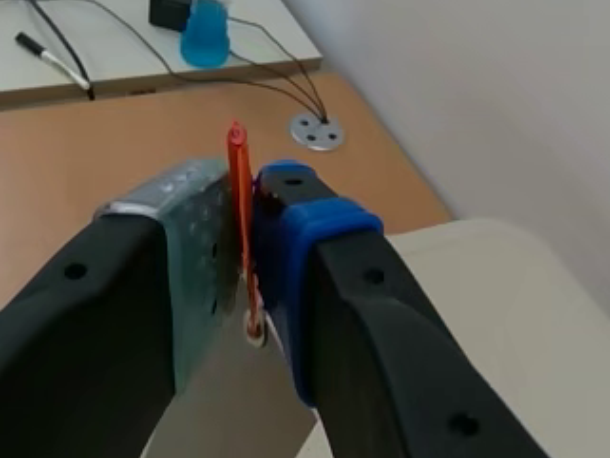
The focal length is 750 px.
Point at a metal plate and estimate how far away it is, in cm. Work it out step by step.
Location: (310, 132)
Edges: (292, 126), (345, 140)
Span in pixels = √((345 - 292)² + (140 - 126)²) = 55 px
Real span ≈ 7.3 cm
Distance = focal length · real span / span in pixels = 750 · 7.3 / 55 = 99.5 cm
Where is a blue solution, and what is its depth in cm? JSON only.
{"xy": [204, 40], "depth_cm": 101.8}
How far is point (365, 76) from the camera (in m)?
1.049
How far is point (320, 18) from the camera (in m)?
1.128
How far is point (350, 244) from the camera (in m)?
0.100
